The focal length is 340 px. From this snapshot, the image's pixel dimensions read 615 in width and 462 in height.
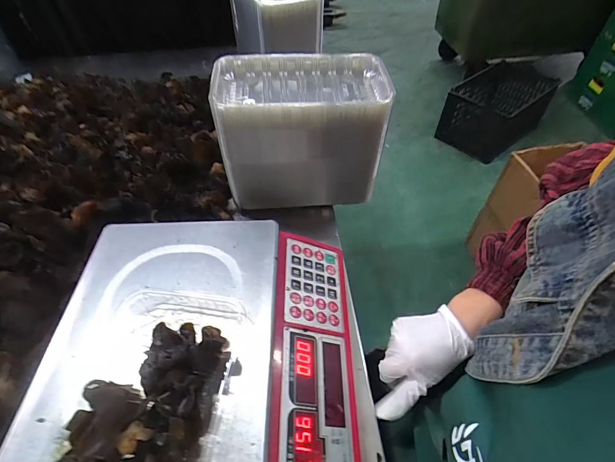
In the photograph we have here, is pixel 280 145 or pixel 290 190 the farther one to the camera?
pixel 290 190

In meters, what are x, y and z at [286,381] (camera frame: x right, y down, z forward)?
(-0.021, 0.150, 0.340)

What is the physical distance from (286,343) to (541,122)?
7.977 ft

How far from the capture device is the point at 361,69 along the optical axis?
1.749 ft

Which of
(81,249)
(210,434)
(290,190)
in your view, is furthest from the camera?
(290,190)

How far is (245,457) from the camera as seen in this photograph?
0.274 m

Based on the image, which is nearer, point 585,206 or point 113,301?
point 585,206

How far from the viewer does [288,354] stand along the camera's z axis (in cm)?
35.7

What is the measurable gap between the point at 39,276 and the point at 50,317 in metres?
0.052

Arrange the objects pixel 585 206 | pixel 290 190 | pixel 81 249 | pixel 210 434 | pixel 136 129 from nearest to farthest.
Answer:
pixel 585 206 → pixel 210 434 → pixel 81 249 → pixel 290 190 → pixel 136 129

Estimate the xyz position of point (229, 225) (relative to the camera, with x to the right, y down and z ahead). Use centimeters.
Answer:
(-9.9, -0.8, 43.3)

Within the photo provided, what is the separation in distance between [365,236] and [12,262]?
4.379 ft

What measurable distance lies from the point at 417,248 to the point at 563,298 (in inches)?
52.30

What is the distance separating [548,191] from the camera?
387 mm

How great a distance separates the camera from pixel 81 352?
1.092 ft

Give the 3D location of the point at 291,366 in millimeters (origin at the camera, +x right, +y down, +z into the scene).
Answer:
(-17, 140, 352)

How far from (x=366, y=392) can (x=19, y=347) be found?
1.287 feet

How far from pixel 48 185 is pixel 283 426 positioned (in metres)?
0.445

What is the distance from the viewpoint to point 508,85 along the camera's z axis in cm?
232.8

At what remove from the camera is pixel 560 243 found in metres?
0.243

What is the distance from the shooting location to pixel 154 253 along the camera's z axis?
0.408m

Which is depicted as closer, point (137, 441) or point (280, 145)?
point (137, 441)

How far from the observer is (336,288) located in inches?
17.49
